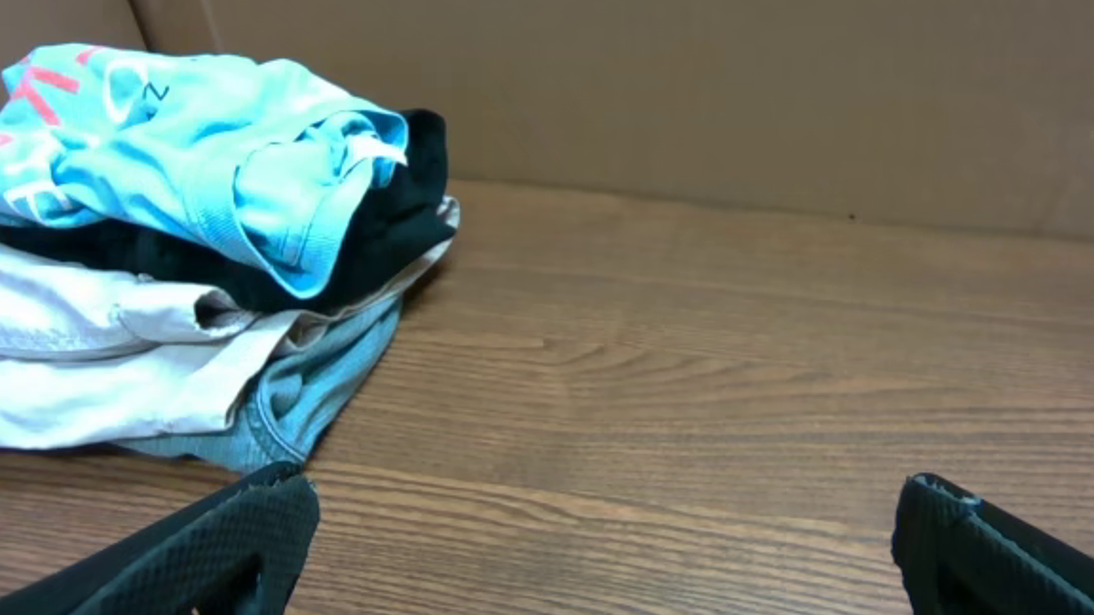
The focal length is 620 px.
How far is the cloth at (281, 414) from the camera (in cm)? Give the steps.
Real size ≈ 4.5 cm
Edge pixels: (260, 374), (305, 457)
Size in the image = √((305 − 260)² + (457 − 374)²) = 94 px
Distance from the camera = focal length × real size ÷ size in the image = 620 × 4.5 ÷ 94 = 29.7 cm
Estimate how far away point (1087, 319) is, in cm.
47.0
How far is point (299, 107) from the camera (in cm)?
36.1
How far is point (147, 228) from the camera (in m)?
0.30
